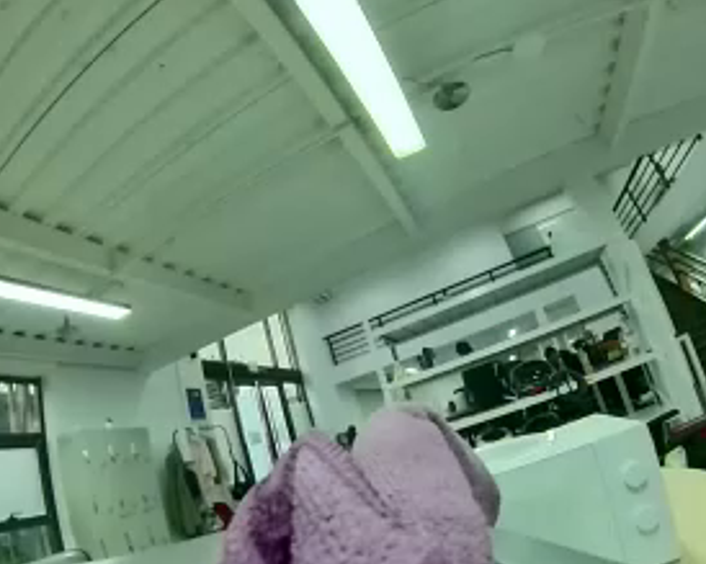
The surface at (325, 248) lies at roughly 374 centimeters from the camera.
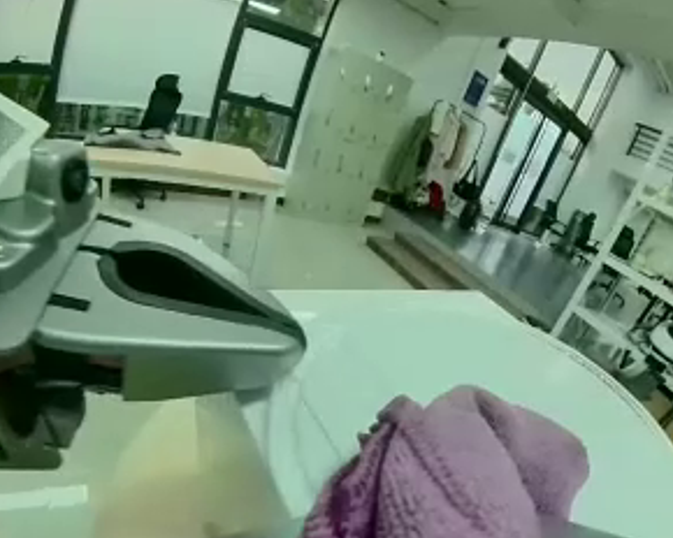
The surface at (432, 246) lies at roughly 371 centimeters from the camera.
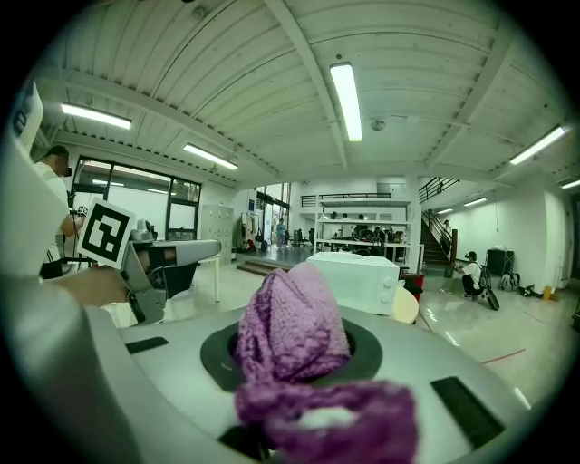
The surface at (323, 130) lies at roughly 195 centimeters from the camera.
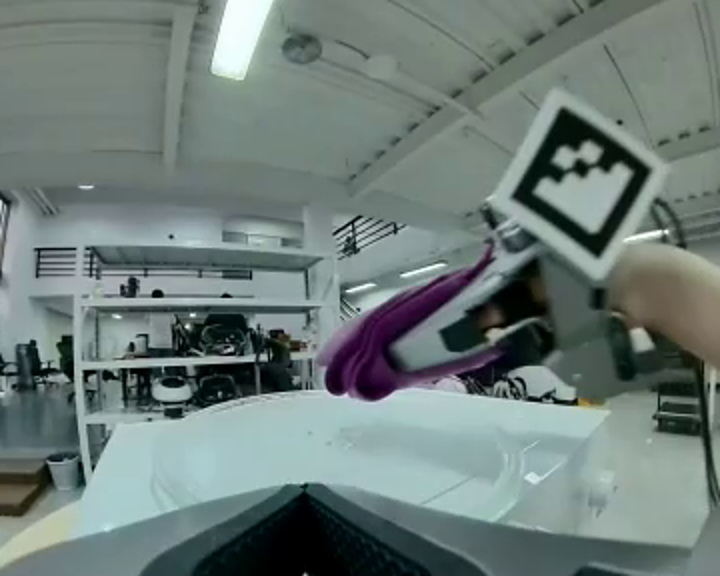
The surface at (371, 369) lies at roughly 22 centimeters from the camera.
